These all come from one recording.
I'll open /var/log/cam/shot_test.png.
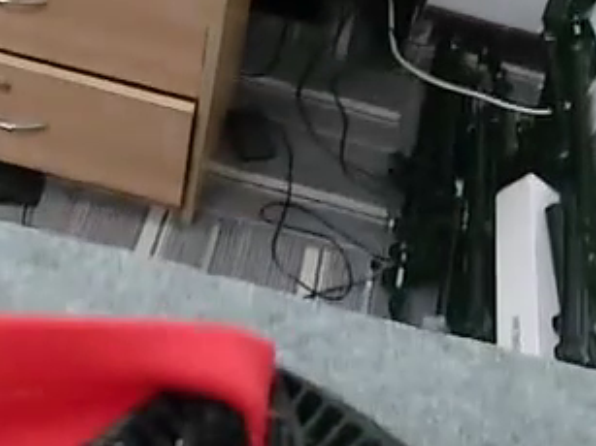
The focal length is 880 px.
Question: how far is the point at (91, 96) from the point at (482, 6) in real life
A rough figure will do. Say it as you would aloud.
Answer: sixty-eight centimetres

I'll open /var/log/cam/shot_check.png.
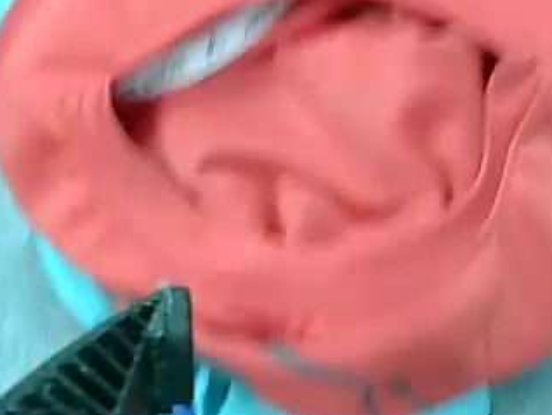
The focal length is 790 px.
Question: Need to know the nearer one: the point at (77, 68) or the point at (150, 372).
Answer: the point at (150, 372)

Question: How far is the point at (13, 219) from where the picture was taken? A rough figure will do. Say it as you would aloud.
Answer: thirty-one centimetres

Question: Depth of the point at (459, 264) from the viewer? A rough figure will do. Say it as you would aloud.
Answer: twenty-two centimetres

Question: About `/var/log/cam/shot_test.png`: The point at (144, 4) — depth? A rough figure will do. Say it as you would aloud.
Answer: one hundred centimetres

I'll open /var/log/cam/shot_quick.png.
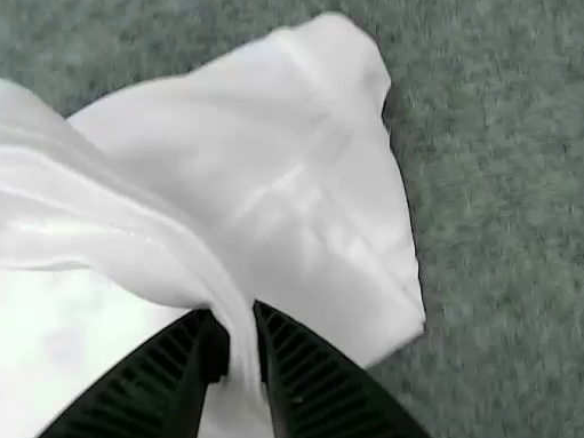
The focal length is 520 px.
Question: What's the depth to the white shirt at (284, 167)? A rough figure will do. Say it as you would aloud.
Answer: twenty centimetres

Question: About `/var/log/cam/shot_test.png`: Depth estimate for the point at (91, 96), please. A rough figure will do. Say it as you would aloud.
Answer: one hundred eleven centimetres

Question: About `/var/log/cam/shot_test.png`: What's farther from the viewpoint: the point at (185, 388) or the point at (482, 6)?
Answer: the point at (482, 6)

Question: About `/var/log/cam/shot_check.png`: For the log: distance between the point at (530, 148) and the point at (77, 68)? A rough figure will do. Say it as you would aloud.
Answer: thirteen centimetres

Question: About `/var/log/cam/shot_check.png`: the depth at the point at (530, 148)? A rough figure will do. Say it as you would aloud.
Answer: twenty-three centimetres

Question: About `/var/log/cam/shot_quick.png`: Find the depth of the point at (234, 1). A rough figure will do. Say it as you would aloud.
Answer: twenty-two centimetres

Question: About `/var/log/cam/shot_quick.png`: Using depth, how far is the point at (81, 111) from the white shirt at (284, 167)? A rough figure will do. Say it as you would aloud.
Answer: eight centimetres

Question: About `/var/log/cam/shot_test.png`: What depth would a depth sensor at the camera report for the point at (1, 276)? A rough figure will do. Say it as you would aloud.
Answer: thirty-five centimetres

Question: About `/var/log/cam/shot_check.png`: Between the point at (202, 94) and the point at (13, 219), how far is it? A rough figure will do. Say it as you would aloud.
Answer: eleven centimetres

